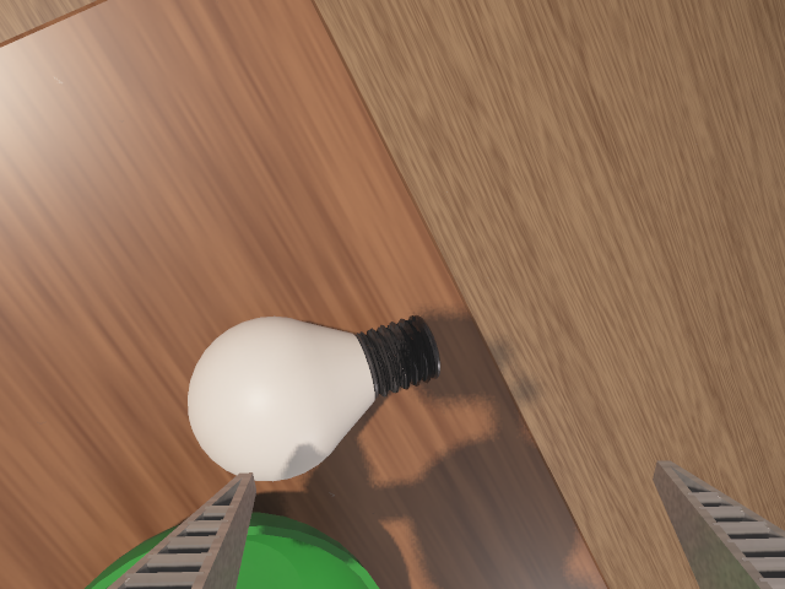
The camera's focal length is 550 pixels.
(1) Could you say whether the bulb at (298, 389) or the point at (10, 530) is closer to the end effector tips?
[A] the bulb at (298, 389)
[B] the point at (10, 530)
Solution: [A] the bulb at (298, 389)
(2) Could you say whether the point at (120, 27) or the point at (234, 221) is closer to the end effector tips?
[A] the point at (120, 27)
[B] the point at (234, 221)
Solution: [B] the point at (234, 221)
